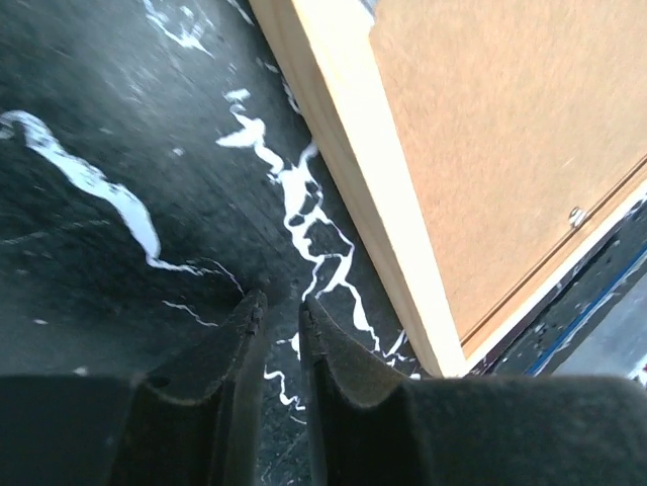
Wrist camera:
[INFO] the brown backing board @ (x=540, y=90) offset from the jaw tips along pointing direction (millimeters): 72
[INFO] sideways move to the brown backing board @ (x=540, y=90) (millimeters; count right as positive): 100
